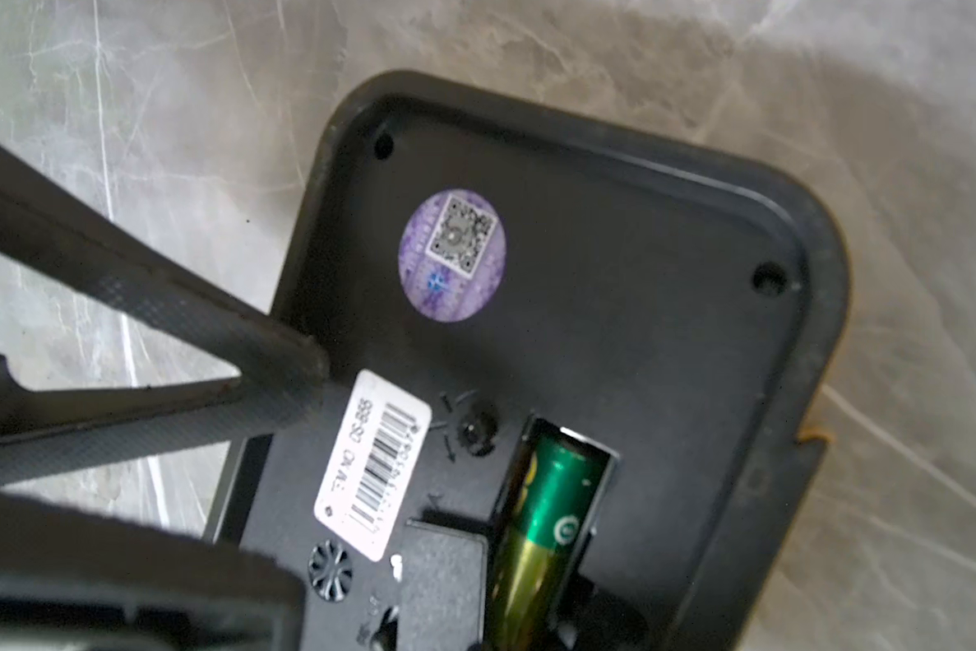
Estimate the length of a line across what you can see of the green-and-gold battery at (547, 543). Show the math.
Real size: about 1.4 cm
Edges: (503, 528), (578, 554)
Size in pixels = sqrt((578 - 503)^2 + (554 - 528)^2) = 79 px
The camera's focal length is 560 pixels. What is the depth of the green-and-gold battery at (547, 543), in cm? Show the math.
Depth = focal length * real size / size in pixels = 560 * 1.4 / 79 = 9.9 cm
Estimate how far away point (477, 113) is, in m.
0.101
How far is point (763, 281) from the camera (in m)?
0.085
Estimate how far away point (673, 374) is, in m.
0.088
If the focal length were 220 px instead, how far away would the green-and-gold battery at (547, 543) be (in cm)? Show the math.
Depth = focal length * real size / size in pixels = 220 * 1.4 / 79 = 3.9 cm
